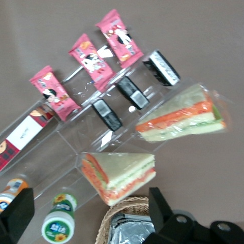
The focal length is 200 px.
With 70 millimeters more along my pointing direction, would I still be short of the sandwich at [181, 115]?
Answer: yes
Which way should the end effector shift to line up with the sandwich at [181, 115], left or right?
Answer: right
